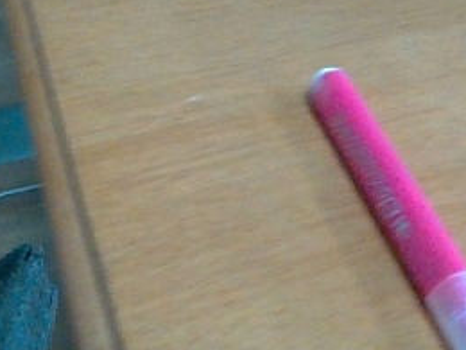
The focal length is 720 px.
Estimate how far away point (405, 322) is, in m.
0.202
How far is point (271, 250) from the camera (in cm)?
21.8
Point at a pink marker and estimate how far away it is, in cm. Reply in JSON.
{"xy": [411, 230], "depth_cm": 21.1}
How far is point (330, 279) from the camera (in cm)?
21.2
